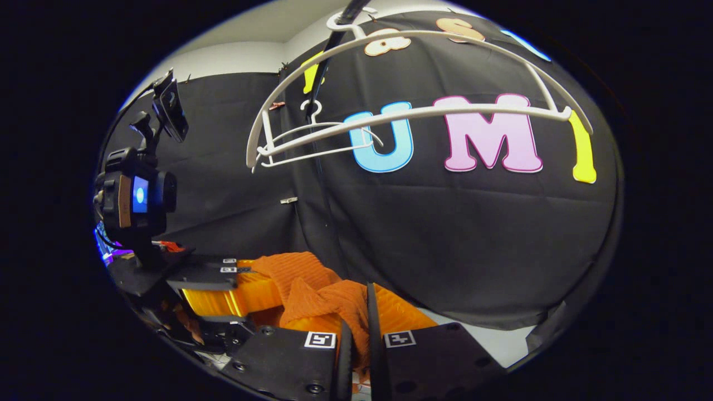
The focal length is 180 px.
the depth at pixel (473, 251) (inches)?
It's 21.1 in away.
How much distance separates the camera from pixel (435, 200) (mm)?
It's 596 mm away.
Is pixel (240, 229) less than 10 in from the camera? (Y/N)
N
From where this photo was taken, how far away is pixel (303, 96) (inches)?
Somewhere near 30.5 in.
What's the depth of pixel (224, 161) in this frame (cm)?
Roughly 70.5 cm from the viewpoint.
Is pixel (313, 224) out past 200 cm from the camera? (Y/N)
N
